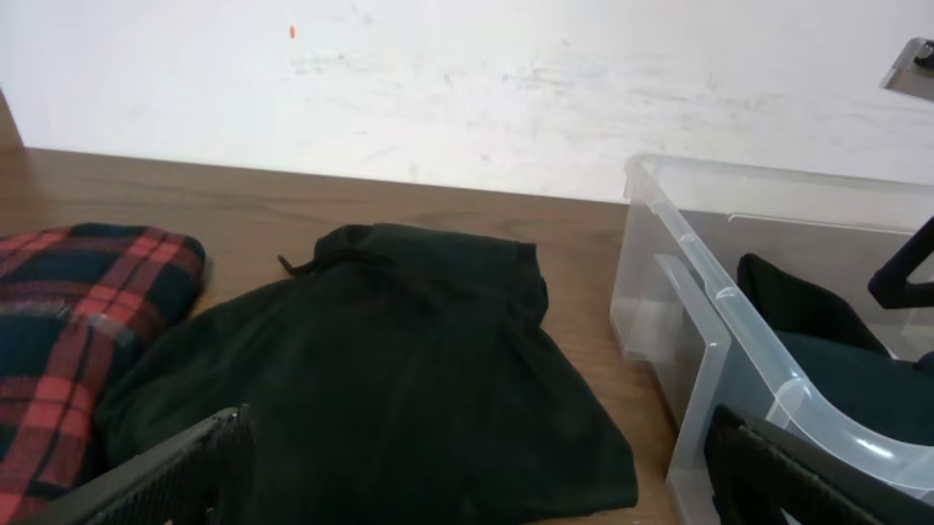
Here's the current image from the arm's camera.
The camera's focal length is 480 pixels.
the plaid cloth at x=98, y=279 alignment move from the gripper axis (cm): left by 25, down by 8
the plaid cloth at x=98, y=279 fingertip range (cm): 34
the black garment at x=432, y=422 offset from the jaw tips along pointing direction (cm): 12
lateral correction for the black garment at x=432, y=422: left
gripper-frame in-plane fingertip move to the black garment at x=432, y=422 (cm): left by 2, down by 12
